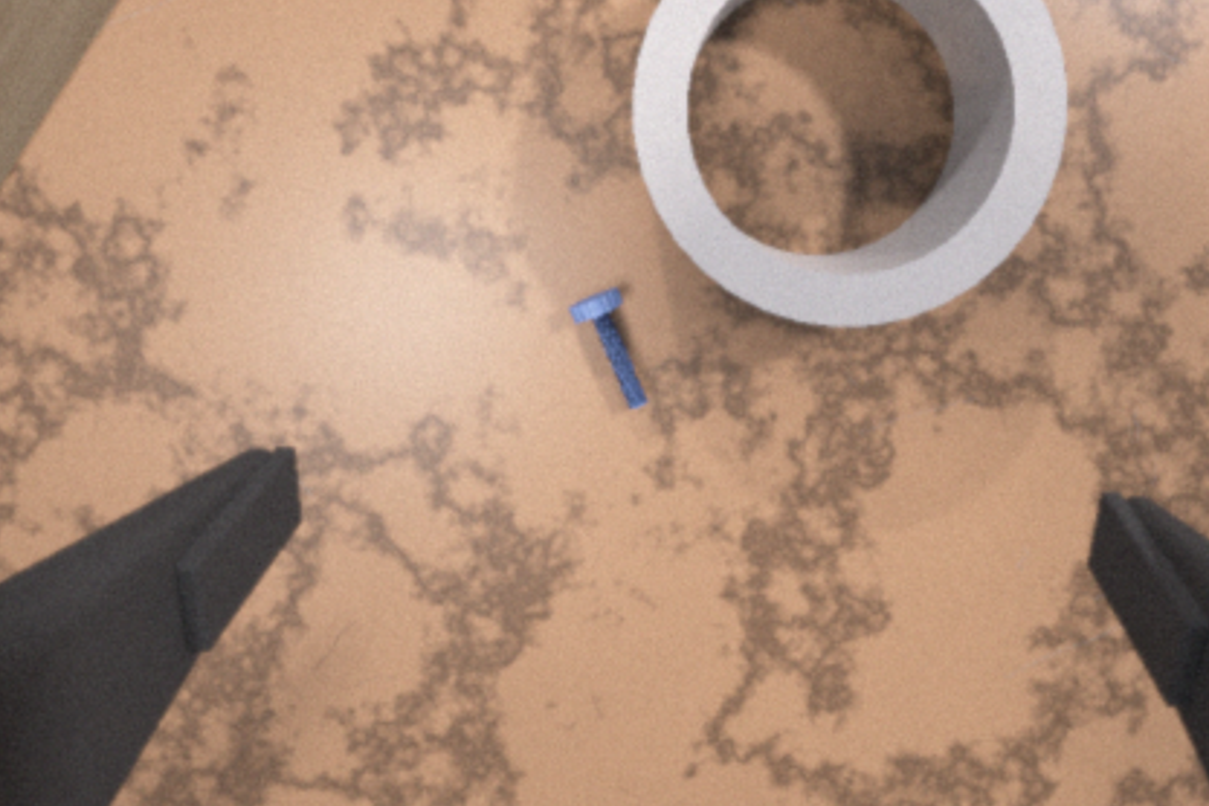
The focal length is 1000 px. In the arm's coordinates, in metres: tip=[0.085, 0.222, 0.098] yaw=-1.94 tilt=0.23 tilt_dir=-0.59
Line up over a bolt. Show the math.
Bolt: at (613, 340)
Going straight down, the gripper lands at: (673, 292)
Error right in the image ≈ -0.016 m
Error up in the image ≈ -0.012 m
Image right, in the arm's axes = (cos(yaw), sin(yaw)) = (cos(-1.94), sin(-1.94)) = (-0.361, -0.933)
Image up, in the arm's axes = (-sin(yaw), cos(yaw)) = (0.933, -0.361)
Move = error right × image right + error up × image up = -0.016 × (-0.361, -0.933) + (-0.012) × (0.933, -0.361) = (-0.005, 0.019) m
New position = tip + move = (0.085, 0.222) + (-0.005, 0.019) = (0.080, 0.241) m
Distance to move = √((-0.005)² + 0.019²) = 0.01965 m
Lined up before the move (within 0.02 m)? 0.01965 < 0.02, so yes
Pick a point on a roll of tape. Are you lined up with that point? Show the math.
Roll of tape: at (972, 44)
Going straight down, the gripper lands at: (673, 292)
Error right in the image ≈ 0.071 m
Error up in the image ≈ 0.069 m
Image right, in the arm's axes = (cos(yaw), sin(yaw)) = (cos(-1.94), sin(-1.94)) = (-0.361, -0.933)
Image up, in the arm's axes = (-sin(yaw), cos(yaw)) = (0.933, -0.361)
Move = error right × image right + error up × image up = 0.071 × (-0.361, -0.933) + 0.069 × (0.933, -0.361) = (0.039, -0.091) m
New position = tip + move = (0.085, 0.222) + (0.039, -0.091) = (0.124, 0.131) m
Distance to move = √(0.039² + (-0.091)²) = 0.099 m
Lined up (within 0.02 m)? 0.099 ≥ 0.02, so no
